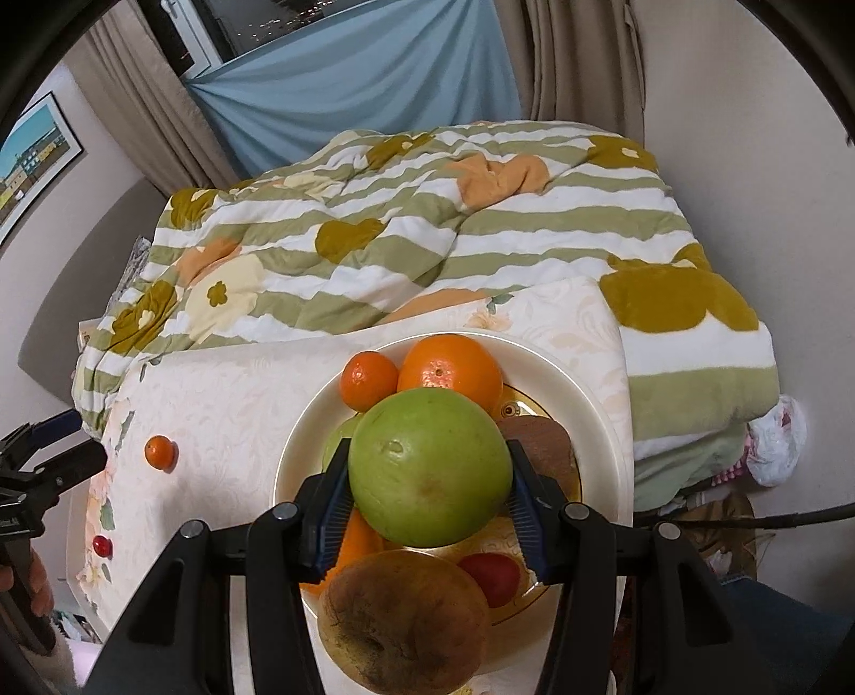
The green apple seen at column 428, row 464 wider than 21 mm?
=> yes
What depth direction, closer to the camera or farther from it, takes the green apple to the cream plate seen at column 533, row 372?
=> farther
